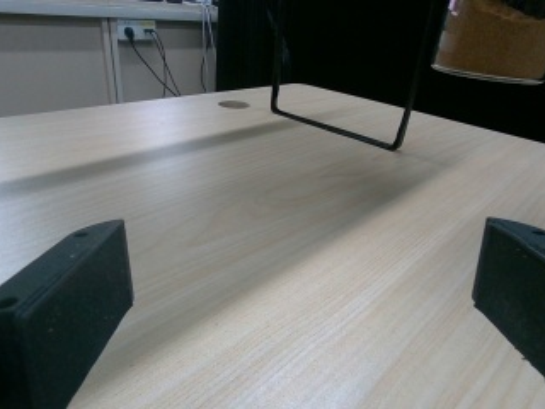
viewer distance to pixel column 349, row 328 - 18 cm
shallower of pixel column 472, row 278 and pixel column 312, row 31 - Pixel column 472, row 278
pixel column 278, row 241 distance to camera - 25 cm
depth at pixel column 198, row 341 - 17 cm
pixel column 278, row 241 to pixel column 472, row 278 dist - 12 cm
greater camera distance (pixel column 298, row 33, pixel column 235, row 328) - Pixel column 298, row 33
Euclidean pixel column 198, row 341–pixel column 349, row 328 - 7 cm
